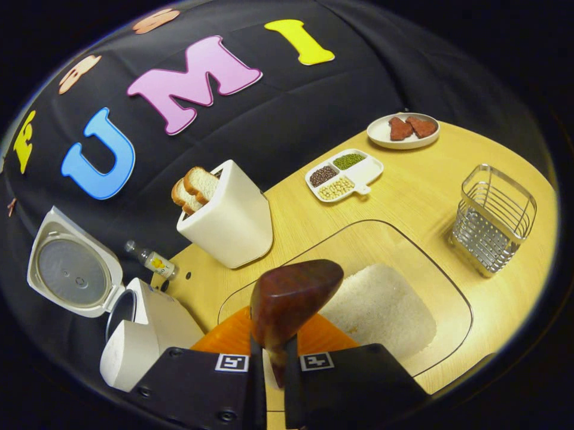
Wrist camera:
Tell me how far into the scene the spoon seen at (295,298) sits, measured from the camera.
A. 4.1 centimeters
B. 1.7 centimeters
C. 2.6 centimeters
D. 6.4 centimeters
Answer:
D
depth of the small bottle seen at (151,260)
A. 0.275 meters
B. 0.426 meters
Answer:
B
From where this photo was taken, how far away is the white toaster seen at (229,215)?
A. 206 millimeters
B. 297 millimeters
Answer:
B
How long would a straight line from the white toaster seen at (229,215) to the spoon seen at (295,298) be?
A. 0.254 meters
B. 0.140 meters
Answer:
A
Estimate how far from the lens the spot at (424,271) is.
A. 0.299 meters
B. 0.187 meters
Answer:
B
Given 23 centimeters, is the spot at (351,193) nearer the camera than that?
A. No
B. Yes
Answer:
A
